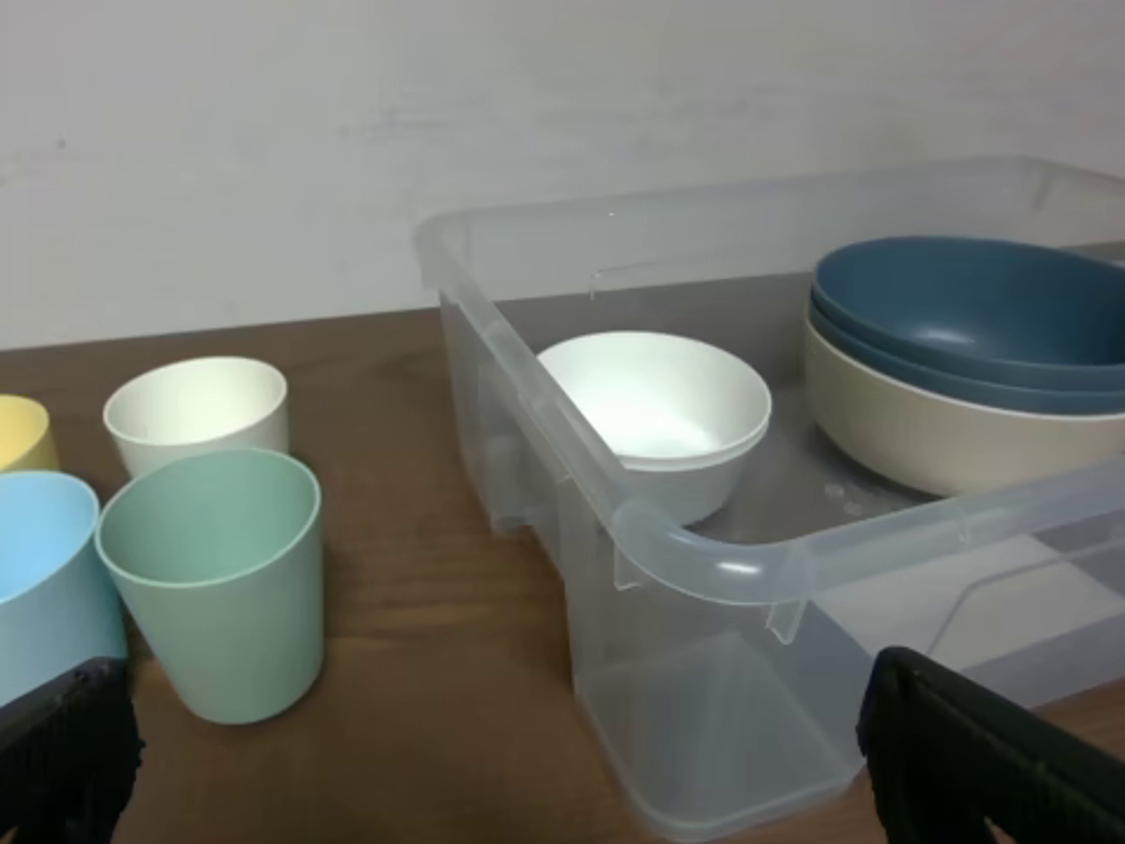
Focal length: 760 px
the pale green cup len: 0.100 m
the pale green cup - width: 0.069 m
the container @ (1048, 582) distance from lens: 0.218 m
